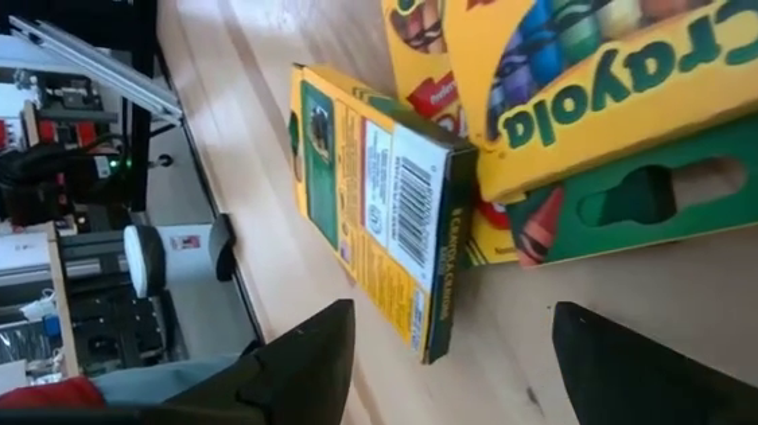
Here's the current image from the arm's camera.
Operator: Does the hand's line of travel pass the barcode-side box at column 387, row 202 at a distance of 10 mm or less?
A. No
B. Yes
Robot: A
Operator: Teleop check — nudging the hand 20 mm forward, would it still be short of the barcode-side box at column 387, row 202?
A. No
B. Yes
Robot: B
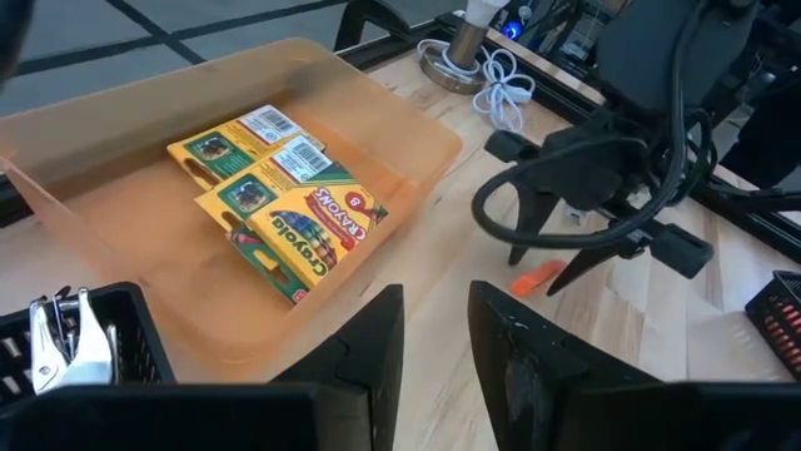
Operator: Teleop check — nudging the hand 70 mm forward, would it still be short of the black basket at column 75, row 338?
A. Yes
B. No
Robot: B
